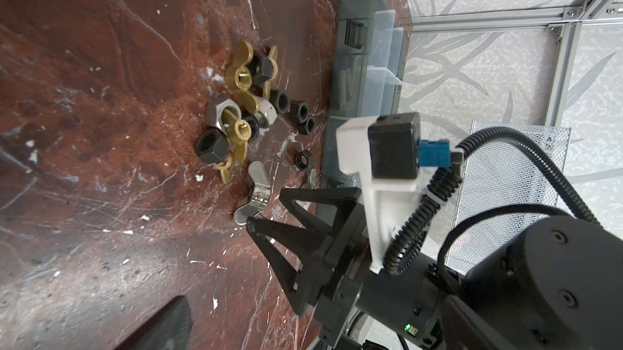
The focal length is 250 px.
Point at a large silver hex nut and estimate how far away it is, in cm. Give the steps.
Location: (222, 103)
Edges: (208, 125), (233, 102)
Size in the image = √((233 − 208)² + (125 − 102)²) = 34 px
Real size ≈ 2.5 cm
Distance from the camera = focal length × real size ÷ size in the image = 250 × 2.5 ÷ 34 = 18.4 cm
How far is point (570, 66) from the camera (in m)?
0.587
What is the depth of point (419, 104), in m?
0.754
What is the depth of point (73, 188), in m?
0.123
